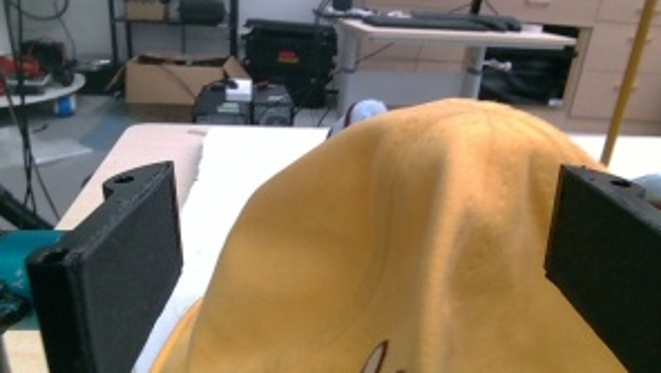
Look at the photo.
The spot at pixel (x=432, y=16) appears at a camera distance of 179 cm.
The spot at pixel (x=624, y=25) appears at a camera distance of 268 cm.
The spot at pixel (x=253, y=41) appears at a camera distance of 273 cm.
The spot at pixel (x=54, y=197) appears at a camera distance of 163 cm.
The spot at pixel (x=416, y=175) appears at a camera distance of 13 cm.
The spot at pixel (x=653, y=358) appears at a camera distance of 7 cm.
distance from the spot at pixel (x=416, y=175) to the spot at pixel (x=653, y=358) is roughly 7 cm
